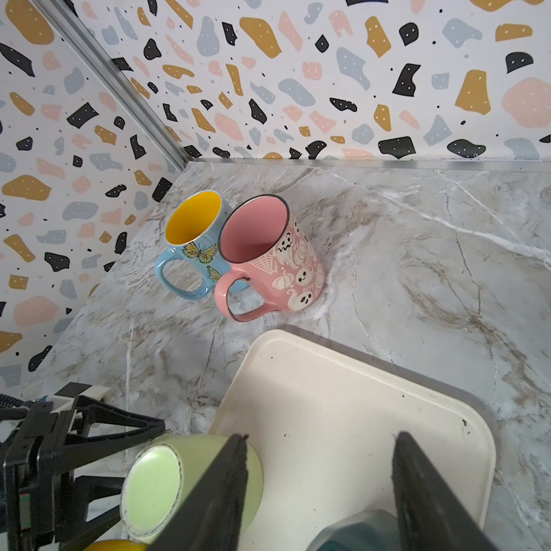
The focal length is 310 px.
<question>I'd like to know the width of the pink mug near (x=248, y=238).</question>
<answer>around 0.107 m</answer>
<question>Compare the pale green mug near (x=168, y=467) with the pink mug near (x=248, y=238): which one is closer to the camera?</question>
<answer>the pale green mug</answer>
